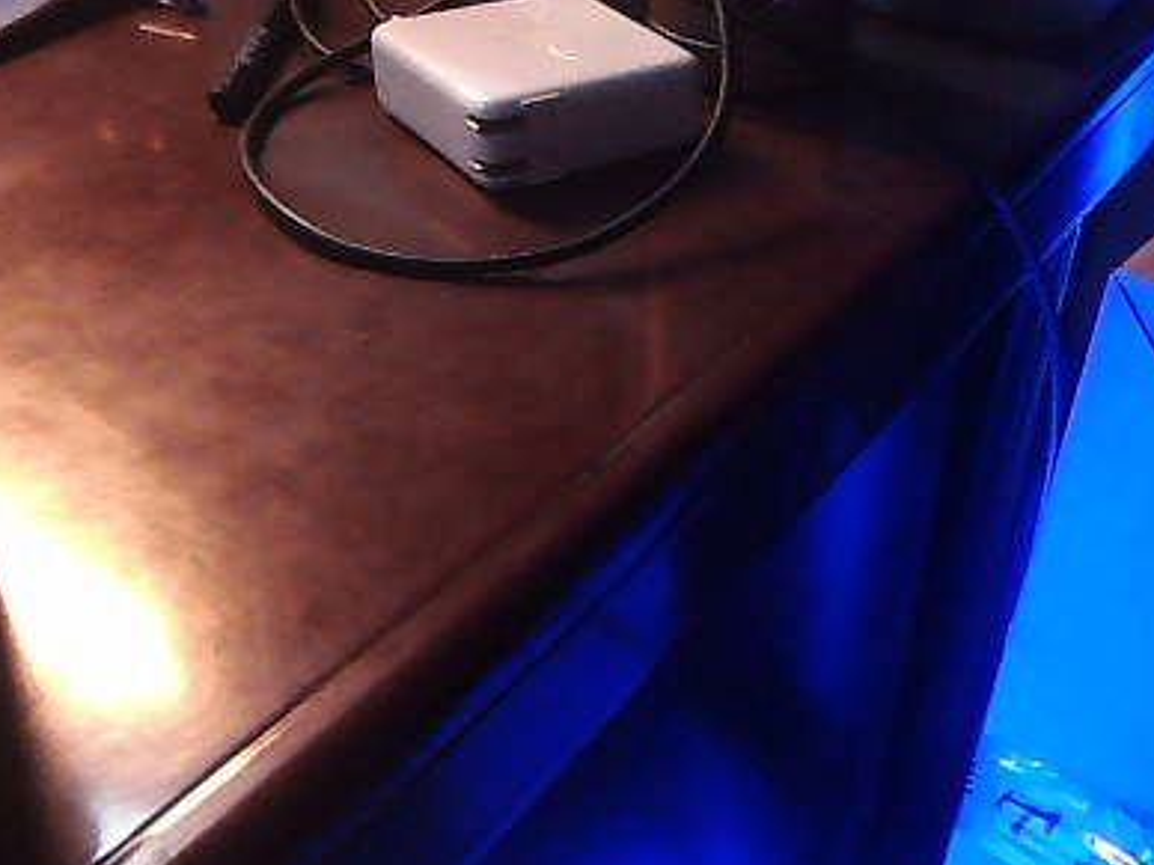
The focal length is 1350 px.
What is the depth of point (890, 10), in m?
0.54
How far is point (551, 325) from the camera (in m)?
0.35
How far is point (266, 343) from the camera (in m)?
0.34
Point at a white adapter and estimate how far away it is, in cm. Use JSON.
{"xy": [539, 87], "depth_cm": 39.7}
